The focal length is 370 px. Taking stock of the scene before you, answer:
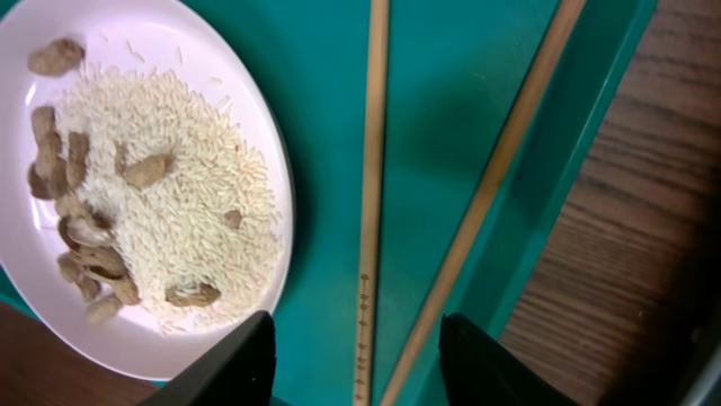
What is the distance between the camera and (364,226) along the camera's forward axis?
15.6 centimetres

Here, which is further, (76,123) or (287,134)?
(76,123)

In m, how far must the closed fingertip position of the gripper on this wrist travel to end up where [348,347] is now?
0.084

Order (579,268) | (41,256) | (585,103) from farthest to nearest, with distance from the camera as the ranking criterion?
(41,256), (579,268), (585,103)

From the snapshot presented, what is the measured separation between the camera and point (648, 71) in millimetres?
124

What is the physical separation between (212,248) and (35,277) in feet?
0.386

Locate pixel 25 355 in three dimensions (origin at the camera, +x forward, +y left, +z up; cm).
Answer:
(24.3, 22.2, -10.3)

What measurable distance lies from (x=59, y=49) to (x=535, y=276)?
243 mm

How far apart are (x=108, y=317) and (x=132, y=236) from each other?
0.189 feet

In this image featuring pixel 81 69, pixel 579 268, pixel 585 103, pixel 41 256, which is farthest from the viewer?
pixel 41 256

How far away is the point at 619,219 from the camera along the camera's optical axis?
134 millimetres

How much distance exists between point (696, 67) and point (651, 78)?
0.012m

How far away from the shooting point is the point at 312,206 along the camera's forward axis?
0.163 metres

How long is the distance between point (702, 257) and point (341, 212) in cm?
13.4

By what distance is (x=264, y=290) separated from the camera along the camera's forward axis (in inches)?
6.65

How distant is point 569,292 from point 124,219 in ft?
0.672

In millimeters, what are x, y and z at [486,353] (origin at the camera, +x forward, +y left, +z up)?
(71, -25, -29)

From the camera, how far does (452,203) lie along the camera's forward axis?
146 millimetres

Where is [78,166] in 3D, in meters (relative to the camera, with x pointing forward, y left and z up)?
(0.181, 0.140, 0.018)

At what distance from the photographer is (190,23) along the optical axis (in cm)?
15.7

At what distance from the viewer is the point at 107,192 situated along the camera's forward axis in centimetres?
17.9

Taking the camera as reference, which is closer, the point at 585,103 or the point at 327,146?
the point at 585,103

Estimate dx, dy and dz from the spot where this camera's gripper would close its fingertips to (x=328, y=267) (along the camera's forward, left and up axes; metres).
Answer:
(0.072, 0.013, 0.005)

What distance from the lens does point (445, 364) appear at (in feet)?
0.305

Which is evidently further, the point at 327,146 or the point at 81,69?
the point at 81,69

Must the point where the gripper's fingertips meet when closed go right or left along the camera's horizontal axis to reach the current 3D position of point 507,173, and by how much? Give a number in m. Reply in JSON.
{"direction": "right", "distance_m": 0.057}

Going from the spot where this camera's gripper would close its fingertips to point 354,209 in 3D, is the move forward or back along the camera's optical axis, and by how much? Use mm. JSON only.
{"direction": "forward", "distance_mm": 63}
